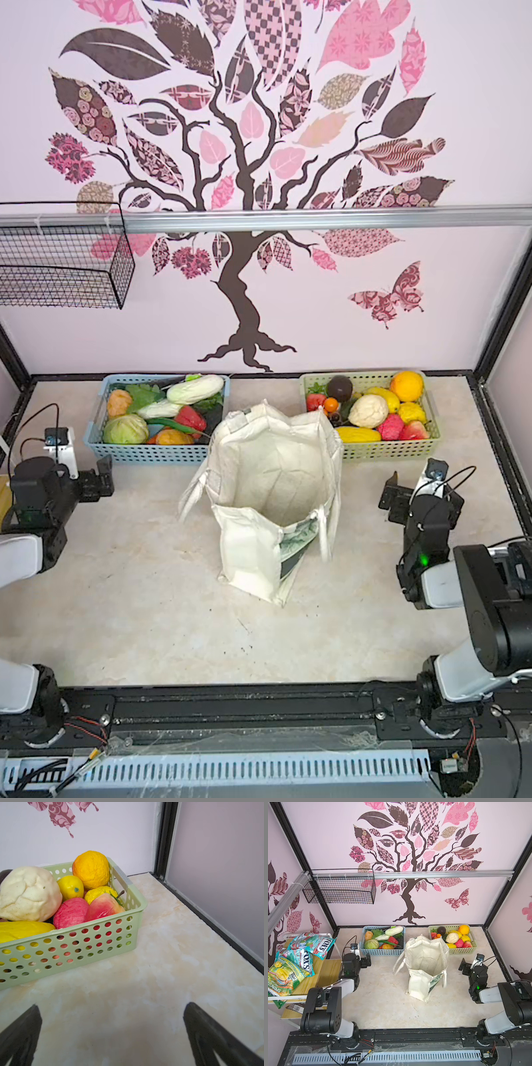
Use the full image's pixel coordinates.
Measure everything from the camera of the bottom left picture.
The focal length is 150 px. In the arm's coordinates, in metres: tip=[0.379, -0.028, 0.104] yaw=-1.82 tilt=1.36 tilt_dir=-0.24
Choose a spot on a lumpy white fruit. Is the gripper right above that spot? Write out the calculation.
Lumpy white fruit: at (26, 893)
Where the gripper would land: (117, 1052)
Offset right in the image: about -0.106 m
Offset up in the image: about 0.131 m
Image right, in the arm's axes = (cos(yaw), sin(yaw)) = (cos(-1.82), sin(-1.82)) = (-0.247, -0.969)
Image up, in the arm's axes = (-sin(yaw), cos(yaw)) = (0.969, -0.247)
Move = offset right * image right + offset up * image up = -0.106 * (-0.247, -0.969) + 0.131 * (0.969, -0.247) = (0.153, 0.070) m
New position = tip + move = (0.379, -0.028) + (0.153, 0.070) = (0.532, 0.042) m
Length of the move = sqrt(0.153^2 + 0.070^2) = 0.168 m
Lined up (within 0.02 m)? 0.168 >= 0.02, so no
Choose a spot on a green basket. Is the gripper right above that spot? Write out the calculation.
Green basket: at (21, 966)
Where the gripper would land: (117, 1052)
Offset right in the image: about -0.120 m
Offset up in the image: about 0.080 m
Image right, in the arm's axes = (cos(yaw), sin(yaw)) = (cos(-1.82), sin(-1.82)) = (-0.247, -0.969)
Image up, in the arm's axes = (-sin(yaw), cos(yaw)) = (0.969, -0.247)
Move = offset right * image right + offset up * image up = -0.120 * (-0.247, -0.969) + 0.080 * (0.969, -0.247) = (0.107, 0.097) m
New position = tip + move = (0.379, -0.028) + (0.107, 0.097) = (0.486, 0.069) m
Length of the move = sqrt(0.107^2 + 0.097^2) = 0.144 m
Lined up (within 0.02 m)? 0.144 >= 0.02, so no
